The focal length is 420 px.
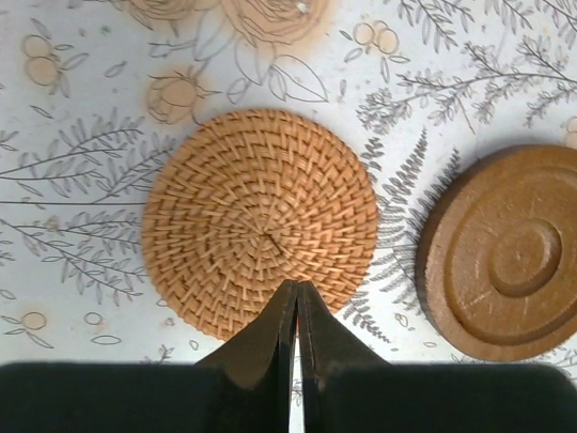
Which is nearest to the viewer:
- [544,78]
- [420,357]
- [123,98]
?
[123,98]

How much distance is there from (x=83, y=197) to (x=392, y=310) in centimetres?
14.3

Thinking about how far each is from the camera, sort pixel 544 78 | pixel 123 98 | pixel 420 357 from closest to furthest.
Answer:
pixel 123 98
pixel 544 78
pixel 420 357

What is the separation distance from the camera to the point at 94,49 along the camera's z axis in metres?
0.152

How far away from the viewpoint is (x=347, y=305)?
192 millimetres

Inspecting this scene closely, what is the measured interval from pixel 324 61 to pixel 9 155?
12.3 centimetres

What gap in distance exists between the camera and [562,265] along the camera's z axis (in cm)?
19.8

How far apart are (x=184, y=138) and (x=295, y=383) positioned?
12.2 cm

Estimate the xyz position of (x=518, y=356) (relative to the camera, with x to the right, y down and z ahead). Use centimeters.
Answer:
(11.8, 7.2, 20.3)

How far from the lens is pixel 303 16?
0.529 ft

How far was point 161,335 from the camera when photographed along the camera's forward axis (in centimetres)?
18.0

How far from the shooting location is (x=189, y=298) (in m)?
0.171

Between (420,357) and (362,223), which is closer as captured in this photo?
(362,223)

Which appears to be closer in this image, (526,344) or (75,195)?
(75,195)

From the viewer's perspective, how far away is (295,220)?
171mm

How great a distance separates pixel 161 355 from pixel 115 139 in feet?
0.307

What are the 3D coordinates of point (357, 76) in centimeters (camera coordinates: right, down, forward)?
(2.8, -5.6, 17.0)

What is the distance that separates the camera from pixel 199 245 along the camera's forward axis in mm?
167

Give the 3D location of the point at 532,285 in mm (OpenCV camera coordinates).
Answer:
(121, 34, 198)

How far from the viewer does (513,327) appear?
0.200m

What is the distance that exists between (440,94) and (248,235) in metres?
0.101

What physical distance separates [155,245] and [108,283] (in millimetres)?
28

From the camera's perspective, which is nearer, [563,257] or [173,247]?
[173,247]
